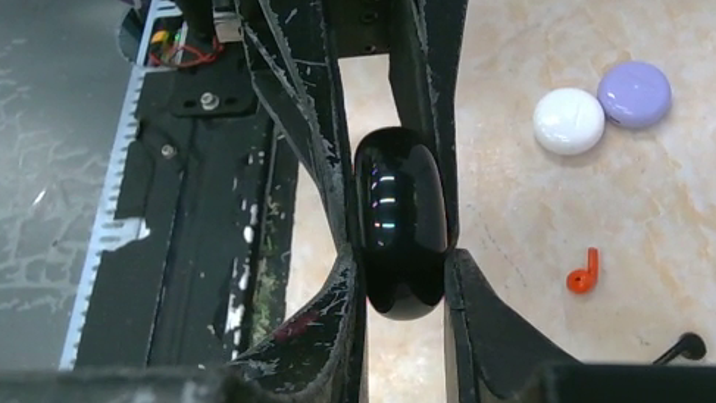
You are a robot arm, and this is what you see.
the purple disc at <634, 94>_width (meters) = 0.049
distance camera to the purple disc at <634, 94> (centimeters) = 39.2
